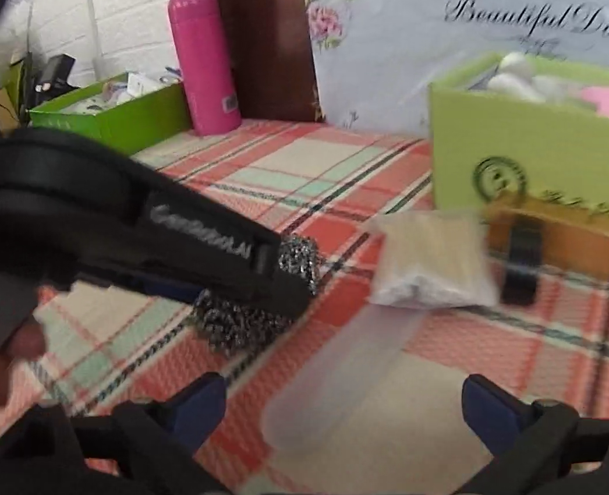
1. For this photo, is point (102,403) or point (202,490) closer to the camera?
point (202,490)
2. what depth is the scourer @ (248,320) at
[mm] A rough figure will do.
193 millimetres
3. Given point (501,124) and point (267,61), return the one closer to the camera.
point (501,124)
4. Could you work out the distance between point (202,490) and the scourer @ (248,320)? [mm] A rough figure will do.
134 millimetres
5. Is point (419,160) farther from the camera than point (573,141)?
yes
